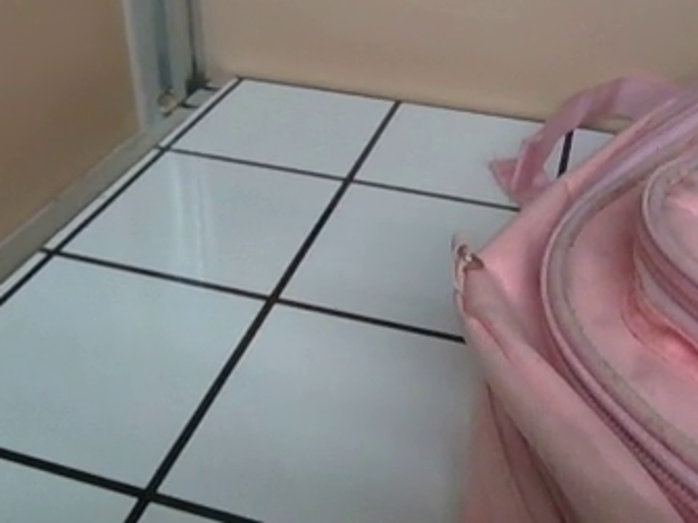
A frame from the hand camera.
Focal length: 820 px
Give me the depth of the spot at pixel (345,9). A rough figure will do.
Answer: 0.50 meters
please estimate depth for the spot at pixel (603,384)
A rough figure will do.
Answer: 0.18 meters
Checking: how far is the spot at pixel (692,239) from my camera right now? A rough figure will do.
Answer: 0.20 meters
Relative to the camera, is the spot at pixel (225,482) farther off than the spot at pixel (669,341)?
Answer: yes
Which is closer to where the photo was taken from, the spot at pixel (109,349) or the spot at pixel (65,69)?
Answer: the spot at pixel (109,349)
Can you measure the spot at pixel (225,482) to the spot at pixel (692,239)? A rough figure will do.
Answer: 0.15 meters
how far the spot at pixel (603,384) from the spot at pixel (345,9)
A rough figure will do.
Answer: 0.37 meters
